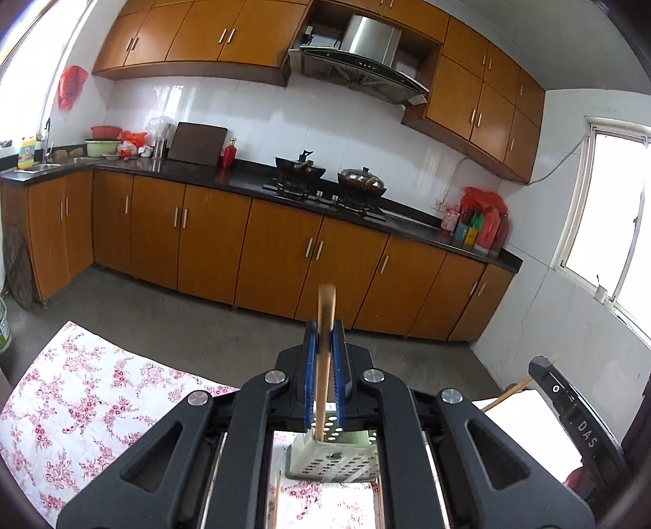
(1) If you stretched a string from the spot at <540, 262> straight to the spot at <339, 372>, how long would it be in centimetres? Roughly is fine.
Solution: Going straight from the spot at <540, 262> to the spot at <339, 372> covers 200 centimeters.
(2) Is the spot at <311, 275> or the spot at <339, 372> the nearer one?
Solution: From the camera's viewpoint, the closer of the spot at <311, 275> and the spot at <339, 372> is the spot at <339, 372>.
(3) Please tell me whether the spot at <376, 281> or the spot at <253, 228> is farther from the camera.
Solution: In this photo, of the spot at <376, 281> and the spot at <253, 228>, the more distant one is the spot at <376, 281>.
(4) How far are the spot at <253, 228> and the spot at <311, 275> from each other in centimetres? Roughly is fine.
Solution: The 3D distance between the spot at <253, 228> and the spot at <311, 275> comes to 41 centimeters.
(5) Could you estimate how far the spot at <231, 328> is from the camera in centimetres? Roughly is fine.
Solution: The distance from the camera to the spot at <231, 328> is 134 centimeters.
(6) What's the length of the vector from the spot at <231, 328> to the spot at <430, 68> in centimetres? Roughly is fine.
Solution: The spot at <231, 328> and the spot at <430, 68> sit about 211 centimeters from each other.
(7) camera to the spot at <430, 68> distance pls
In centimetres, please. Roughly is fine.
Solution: From the viewpoint of this photo, the spot at <430, 68> is 120 centimeters away.
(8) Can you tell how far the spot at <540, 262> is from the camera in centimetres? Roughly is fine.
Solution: The camera sees the spot at <540, 262> at a depth of 132 centimeters.
